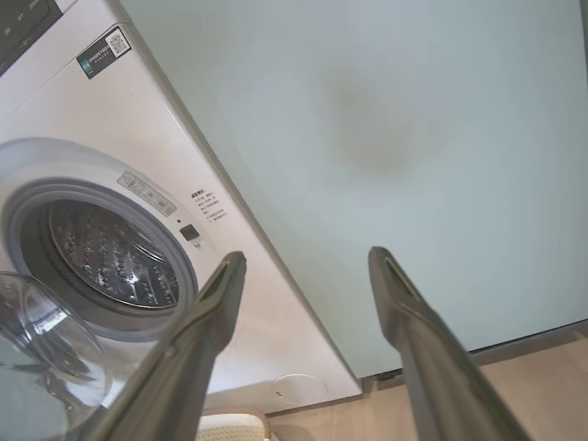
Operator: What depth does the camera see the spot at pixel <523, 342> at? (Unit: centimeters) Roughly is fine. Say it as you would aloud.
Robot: fifty-four centimetres
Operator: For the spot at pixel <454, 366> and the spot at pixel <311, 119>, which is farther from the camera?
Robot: the spot at pixel <311, 119>
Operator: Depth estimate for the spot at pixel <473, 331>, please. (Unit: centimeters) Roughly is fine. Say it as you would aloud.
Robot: forty-eight centimetres
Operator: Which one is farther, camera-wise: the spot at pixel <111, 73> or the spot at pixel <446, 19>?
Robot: the spot at pixel <111, 73>
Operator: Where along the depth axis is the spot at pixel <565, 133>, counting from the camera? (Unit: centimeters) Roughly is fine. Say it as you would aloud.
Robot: thirty-two centimetres
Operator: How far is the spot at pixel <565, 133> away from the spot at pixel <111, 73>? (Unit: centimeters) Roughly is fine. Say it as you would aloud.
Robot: fifty-two centimetres
